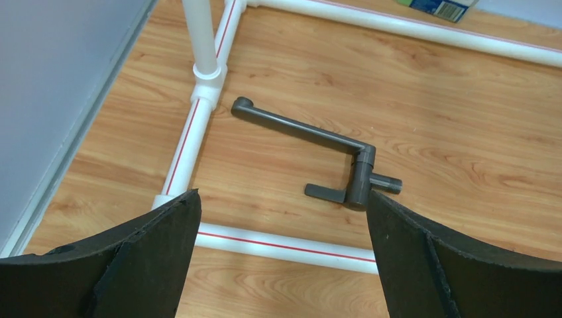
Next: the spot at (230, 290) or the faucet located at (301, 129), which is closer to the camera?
spot at (230, 290)
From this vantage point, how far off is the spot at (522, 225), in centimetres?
37.4
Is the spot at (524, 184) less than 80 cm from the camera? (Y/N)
Y
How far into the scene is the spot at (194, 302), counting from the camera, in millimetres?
297
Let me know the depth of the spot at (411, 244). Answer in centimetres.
9.7
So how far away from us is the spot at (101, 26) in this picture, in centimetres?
39.4
